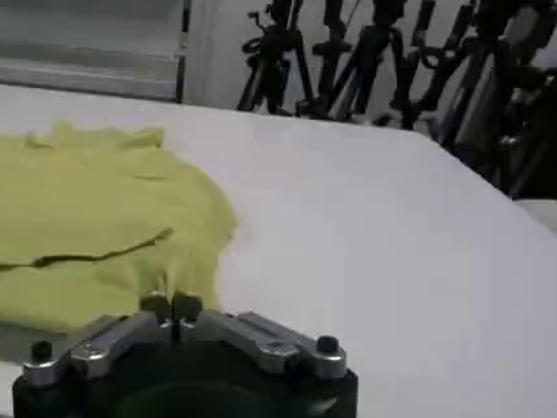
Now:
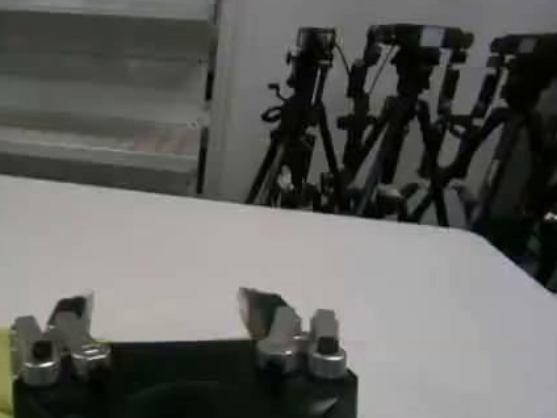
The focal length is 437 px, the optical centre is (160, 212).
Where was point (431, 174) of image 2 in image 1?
[403, 107]
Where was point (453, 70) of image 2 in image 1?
[429, 0]
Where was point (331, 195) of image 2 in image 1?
hidden
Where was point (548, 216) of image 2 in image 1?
[504, 139]
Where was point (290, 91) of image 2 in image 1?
[270, 20]
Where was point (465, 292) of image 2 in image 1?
[399, 169]
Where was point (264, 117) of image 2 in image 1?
[245, 48]
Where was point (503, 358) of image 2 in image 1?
[416, 207]
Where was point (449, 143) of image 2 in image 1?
[422, 76]
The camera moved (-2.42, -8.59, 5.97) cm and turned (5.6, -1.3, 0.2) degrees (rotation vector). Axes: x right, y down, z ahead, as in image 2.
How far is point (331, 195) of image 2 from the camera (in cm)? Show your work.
In image 1: hidden, so can't triangulate
Estimated depth ≈ 117.6 cm
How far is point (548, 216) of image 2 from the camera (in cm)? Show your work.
In image 1: (504, 139)
Lens distortion: too large to triangulate
Estimated depth ≈ 98.9 cm
